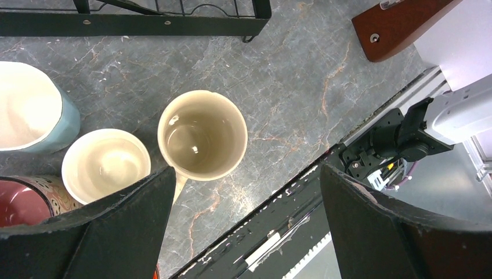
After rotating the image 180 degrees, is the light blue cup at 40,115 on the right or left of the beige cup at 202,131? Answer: right
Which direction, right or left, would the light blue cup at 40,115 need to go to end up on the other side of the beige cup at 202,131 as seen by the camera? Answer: right
